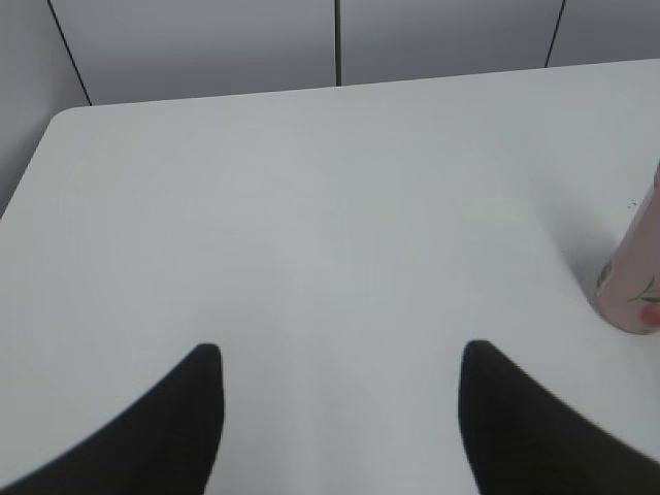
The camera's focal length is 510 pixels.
Distance from camera to the surface at (287, 329): does it exceed 9.2 inches? Return a boolean.

True

Compute the depth of the surface at (591, 411) in camera coordinates. [inches]

14.5

how far is it the surface at (591, 411) to the surface at (489, 217)
[inches]

8.1

depth of the surface at (204, 27)
[inches]

27.7

